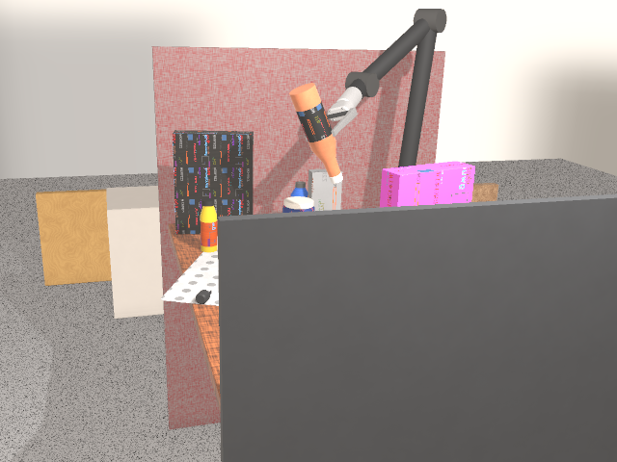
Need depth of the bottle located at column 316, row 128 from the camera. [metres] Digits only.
1.40
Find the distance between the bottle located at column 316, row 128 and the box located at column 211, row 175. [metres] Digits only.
0.42
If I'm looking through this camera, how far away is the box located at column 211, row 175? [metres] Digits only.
1.71
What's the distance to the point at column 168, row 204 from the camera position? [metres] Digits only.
2.01
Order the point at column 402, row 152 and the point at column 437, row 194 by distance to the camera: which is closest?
point at column 437, row 194
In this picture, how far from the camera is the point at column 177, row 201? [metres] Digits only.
1.72
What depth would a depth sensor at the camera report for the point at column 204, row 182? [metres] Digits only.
1.71
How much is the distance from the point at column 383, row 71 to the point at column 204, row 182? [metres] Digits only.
0.55
